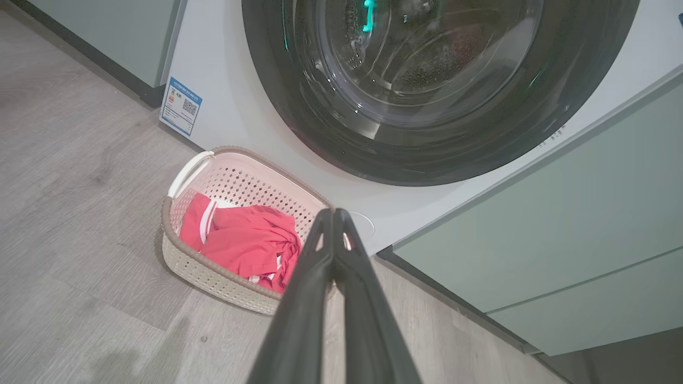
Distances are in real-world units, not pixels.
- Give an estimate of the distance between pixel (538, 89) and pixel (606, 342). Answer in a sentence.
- Pixel (538, 89) and pixel (606, 342) sit about 1043 millimeters from each other.
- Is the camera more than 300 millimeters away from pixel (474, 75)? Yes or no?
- yes
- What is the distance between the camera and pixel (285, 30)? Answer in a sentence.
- The distance between the lens and pixel (285, 30) is 384 millimeters.
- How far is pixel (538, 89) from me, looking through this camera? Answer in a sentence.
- Pixel (538, 89) has a depth from the camera of 368 millimeters.
